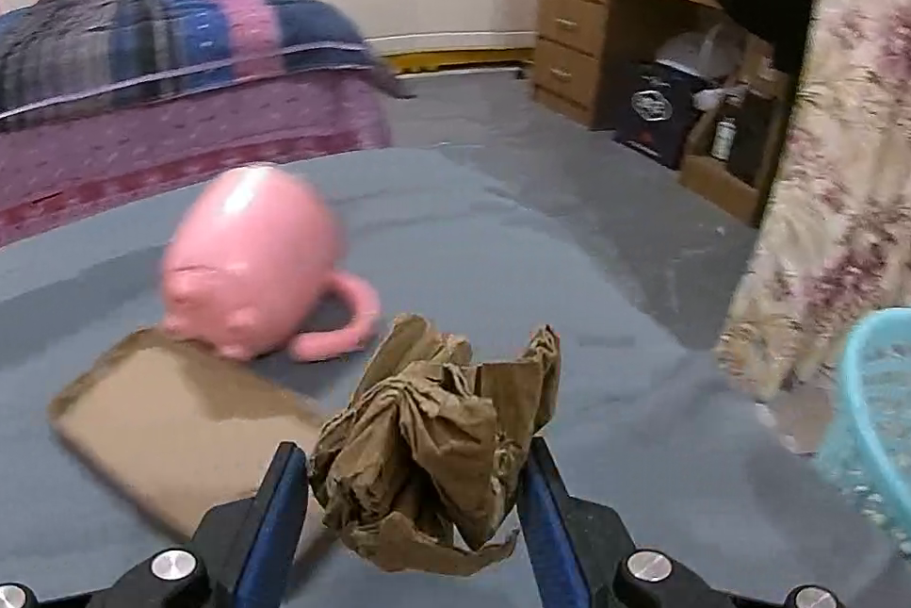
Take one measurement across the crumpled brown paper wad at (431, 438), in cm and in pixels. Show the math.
Actual span ≈ 4.8 cm
Endpoints: (392, 572), (461, 336)
Span in the image = sqrt((461 - 392)^2 + (572 - 336)^2) = 246 px
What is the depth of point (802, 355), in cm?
76.9
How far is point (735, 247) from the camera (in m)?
1.327
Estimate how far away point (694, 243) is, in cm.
133.9
